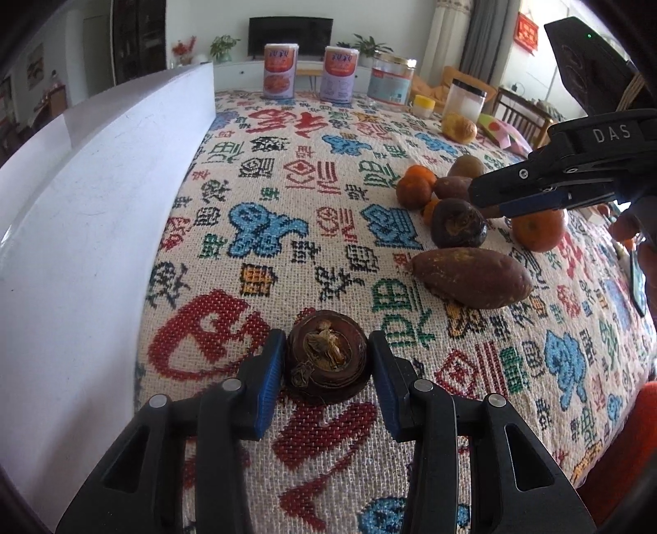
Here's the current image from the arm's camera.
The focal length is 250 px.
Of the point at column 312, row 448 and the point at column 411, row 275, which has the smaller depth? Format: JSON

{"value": "point at column 312, row 448"}

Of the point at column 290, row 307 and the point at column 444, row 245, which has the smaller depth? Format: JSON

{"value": "point at column 290, row 307"}

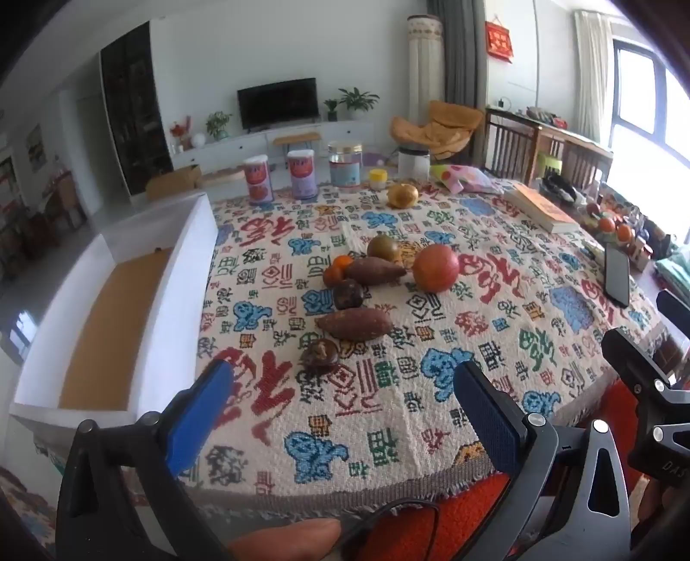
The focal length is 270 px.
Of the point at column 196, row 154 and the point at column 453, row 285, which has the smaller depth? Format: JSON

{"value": "point at column 453, row 285"}

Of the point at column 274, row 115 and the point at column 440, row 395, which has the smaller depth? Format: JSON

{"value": "point at column 440, row 395"}

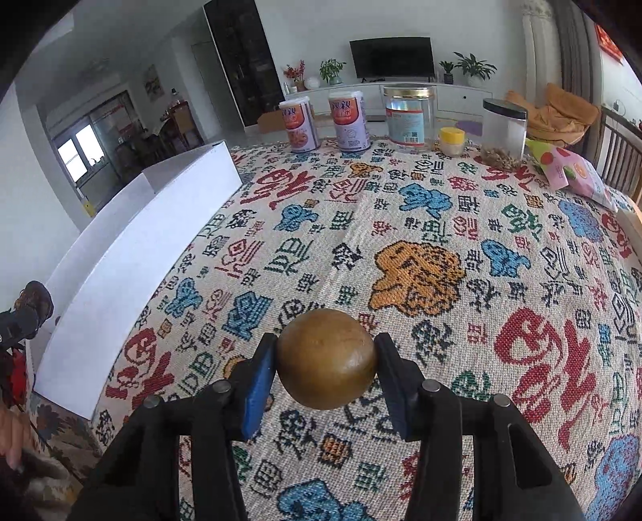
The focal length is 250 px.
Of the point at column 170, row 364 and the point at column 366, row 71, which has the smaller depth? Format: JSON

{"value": "point at column 170, row 364"}

